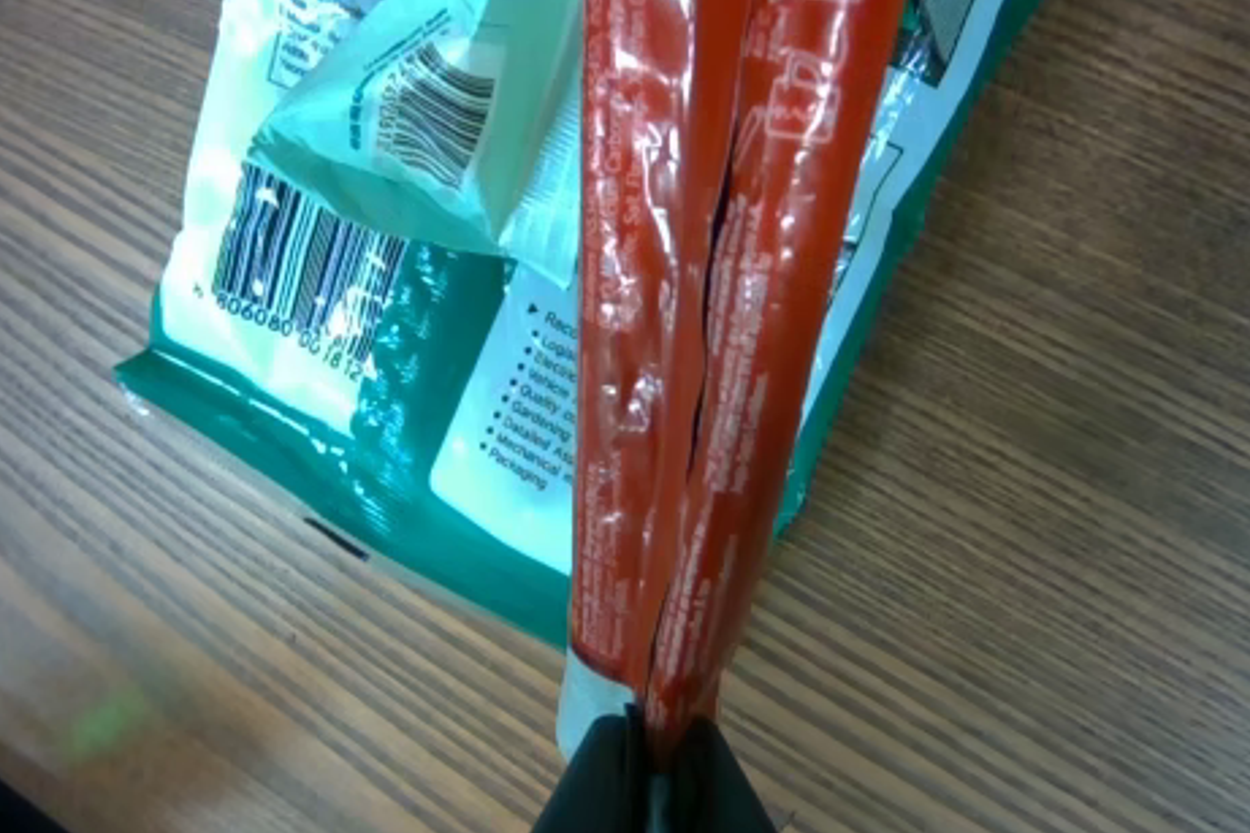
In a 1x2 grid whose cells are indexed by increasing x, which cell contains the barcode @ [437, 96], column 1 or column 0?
column 0
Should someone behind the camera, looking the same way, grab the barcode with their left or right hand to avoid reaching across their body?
left
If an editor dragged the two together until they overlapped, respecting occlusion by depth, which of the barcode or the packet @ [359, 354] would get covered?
the packet
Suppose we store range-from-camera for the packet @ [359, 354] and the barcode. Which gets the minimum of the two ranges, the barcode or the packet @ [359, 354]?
the barcode
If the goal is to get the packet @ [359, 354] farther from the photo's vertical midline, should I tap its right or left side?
right
